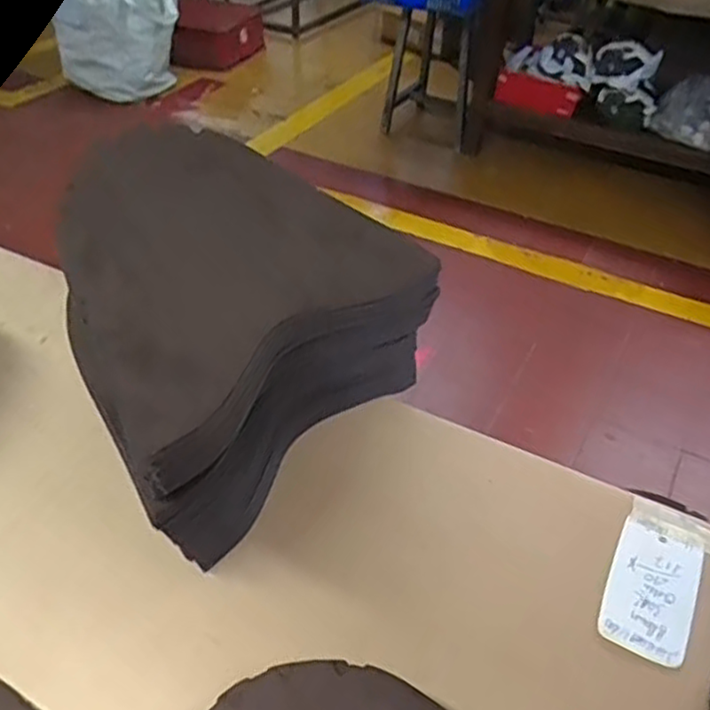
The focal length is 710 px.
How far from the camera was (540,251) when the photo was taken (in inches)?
81.26

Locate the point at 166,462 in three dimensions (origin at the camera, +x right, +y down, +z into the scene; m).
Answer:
(-0.100, 0.057, 0.377)

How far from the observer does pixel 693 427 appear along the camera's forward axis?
5.150ft

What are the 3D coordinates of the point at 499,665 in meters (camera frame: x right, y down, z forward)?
(0.087, 0.187, 0.429)

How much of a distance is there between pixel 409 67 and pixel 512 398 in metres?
1.600

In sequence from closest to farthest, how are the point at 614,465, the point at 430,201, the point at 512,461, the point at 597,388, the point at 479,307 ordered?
the point at 512,461
the point at 614,465
the point at 597,388
the point at 479,307
the point at 430,201

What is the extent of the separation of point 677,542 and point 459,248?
5.573ft

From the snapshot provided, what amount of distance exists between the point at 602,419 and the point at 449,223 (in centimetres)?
82.4

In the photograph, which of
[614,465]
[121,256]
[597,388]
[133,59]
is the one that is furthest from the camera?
[133,59]

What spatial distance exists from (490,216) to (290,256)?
180.4 centimetres

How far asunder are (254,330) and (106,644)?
0.207 m

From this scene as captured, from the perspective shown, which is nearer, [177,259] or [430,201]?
[177,259]

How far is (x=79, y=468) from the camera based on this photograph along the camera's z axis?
51.8 centimetres

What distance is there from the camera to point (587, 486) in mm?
511

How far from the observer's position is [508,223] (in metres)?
2.194

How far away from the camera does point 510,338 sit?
182.4cm

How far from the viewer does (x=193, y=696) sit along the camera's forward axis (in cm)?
40.1

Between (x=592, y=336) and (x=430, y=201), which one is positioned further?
(x=430, y=201)

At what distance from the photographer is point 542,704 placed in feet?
1.331

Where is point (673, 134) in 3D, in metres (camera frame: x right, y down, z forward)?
(1.053, -0.730, 2.357)

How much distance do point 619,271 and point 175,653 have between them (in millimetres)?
1897

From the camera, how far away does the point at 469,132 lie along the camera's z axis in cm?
268.8

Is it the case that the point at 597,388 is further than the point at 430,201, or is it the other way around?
the point at 430,201
